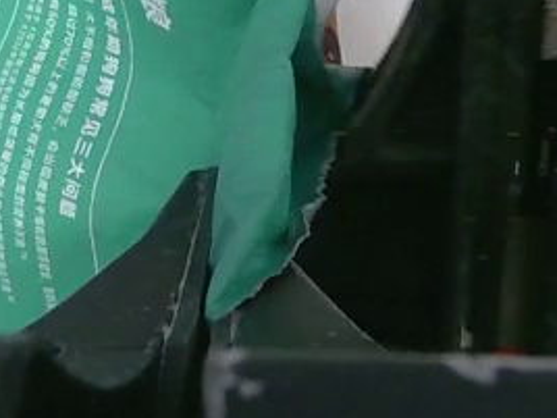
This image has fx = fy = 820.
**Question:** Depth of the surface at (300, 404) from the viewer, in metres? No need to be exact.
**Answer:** 0.03 m

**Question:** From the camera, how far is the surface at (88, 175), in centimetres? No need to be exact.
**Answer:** 15 cm

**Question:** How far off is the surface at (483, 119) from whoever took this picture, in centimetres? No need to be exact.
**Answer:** 14 cm

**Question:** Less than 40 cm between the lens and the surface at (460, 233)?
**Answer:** Yep

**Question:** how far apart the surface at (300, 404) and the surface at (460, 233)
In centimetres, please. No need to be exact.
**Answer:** 12 cm

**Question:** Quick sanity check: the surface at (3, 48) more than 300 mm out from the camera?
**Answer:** Nope

